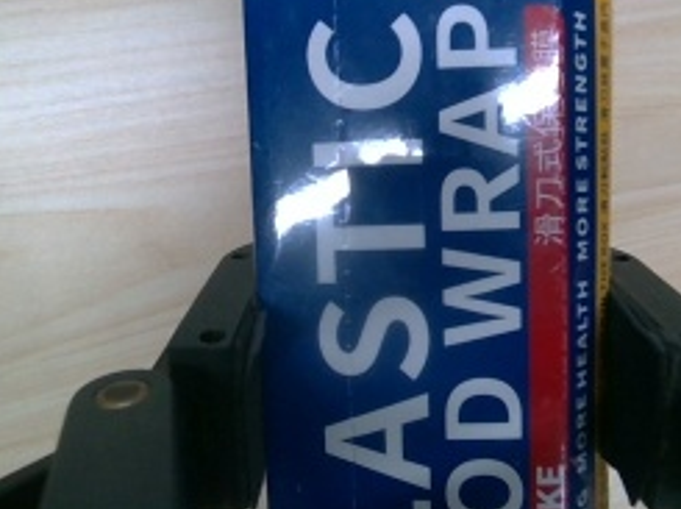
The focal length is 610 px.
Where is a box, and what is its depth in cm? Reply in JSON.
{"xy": [426, 18], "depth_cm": 7.6}
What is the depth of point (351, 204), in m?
0.079
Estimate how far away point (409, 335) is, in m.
0.080
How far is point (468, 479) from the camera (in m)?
0.080
